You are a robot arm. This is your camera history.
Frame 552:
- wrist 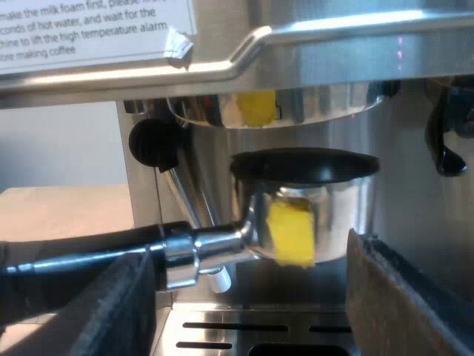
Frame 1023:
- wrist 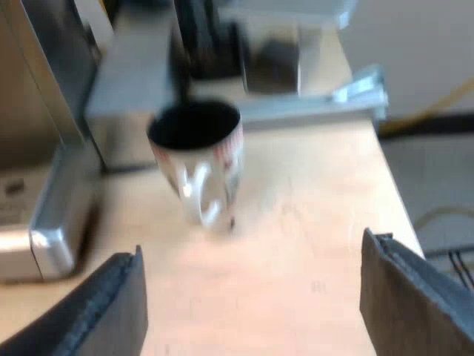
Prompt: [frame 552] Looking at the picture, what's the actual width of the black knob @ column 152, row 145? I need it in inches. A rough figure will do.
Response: Best guess: 1 inch.

